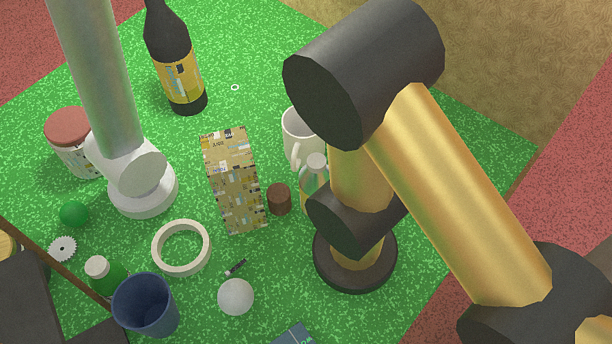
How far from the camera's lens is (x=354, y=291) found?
0.77 meters

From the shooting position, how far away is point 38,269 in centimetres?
52.5

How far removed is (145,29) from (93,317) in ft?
1.56

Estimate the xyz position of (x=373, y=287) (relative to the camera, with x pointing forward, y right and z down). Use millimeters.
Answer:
(764, 104, 179)

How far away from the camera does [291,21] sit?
111.9cm

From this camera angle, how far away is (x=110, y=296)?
28.05 inches

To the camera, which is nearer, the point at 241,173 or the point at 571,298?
the point at 571,298

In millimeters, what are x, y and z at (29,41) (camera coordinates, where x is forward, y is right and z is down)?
(2029, -1142, -539)

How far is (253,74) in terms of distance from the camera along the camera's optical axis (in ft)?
3.40

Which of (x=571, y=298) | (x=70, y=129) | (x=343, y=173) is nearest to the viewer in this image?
(x=571, y=298)

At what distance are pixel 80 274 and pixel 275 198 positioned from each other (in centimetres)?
34.5

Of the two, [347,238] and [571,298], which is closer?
[571,298]

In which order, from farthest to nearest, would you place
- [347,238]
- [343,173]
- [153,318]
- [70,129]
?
[70,129] > [153,318] > [347,238] > [343,173]

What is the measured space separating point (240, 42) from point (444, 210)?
0.77 metres

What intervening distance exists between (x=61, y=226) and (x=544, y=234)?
135.2cm

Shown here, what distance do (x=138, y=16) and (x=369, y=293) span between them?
82.0cm

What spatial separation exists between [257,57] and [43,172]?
0.48 meters

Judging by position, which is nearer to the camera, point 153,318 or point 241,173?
point 241,173

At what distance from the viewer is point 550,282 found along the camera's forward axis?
0.46 m

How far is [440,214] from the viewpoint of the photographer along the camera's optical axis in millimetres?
449

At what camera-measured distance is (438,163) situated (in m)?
0.44

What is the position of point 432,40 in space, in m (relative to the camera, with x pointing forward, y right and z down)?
(0.443, 0.114, -0.118)

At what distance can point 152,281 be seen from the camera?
28.45 inches
